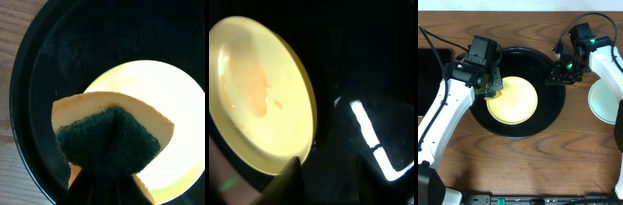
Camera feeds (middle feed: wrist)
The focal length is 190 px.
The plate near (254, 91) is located 16.3 cm from the end effector's fingertips.
